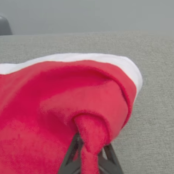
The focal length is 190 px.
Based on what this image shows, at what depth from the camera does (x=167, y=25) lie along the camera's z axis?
62.4 cm

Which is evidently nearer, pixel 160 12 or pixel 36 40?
pixel 36 40

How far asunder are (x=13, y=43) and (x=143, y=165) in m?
0.258

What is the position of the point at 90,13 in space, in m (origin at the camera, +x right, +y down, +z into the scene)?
(0.009, -0.216, 0.570)

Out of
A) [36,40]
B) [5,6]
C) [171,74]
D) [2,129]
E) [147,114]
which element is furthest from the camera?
[5,6]

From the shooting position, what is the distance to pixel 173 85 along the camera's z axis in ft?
0.831

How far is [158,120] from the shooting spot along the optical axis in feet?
0.683

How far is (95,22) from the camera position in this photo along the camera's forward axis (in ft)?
1.943

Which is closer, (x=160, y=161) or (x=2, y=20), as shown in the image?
(x=160, y=161)

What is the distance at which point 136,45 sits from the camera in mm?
315

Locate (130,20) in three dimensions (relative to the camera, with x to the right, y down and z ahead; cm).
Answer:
(13.7, -20.8, 60.1)

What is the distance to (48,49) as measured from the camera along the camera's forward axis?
11.46 inches

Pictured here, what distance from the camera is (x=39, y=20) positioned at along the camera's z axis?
570 millimetres

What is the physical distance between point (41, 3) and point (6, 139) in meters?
0.461

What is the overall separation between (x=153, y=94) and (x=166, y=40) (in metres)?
0.145

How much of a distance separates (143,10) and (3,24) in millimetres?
420

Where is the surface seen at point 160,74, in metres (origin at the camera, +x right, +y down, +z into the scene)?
(0.104, -0.018, 0.266)

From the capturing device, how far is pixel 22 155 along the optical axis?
0.514ft

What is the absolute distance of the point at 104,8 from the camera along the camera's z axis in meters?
0.564

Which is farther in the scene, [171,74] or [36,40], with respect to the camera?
[36,40]

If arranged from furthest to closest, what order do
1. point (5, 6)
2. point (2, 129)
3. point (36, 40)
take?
point (5, 6), point (36, 40), point (2, 129)

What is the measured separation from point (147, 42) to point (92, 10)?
11.70 inches

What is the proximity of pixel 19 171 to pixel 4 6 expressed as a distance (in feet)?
1.666
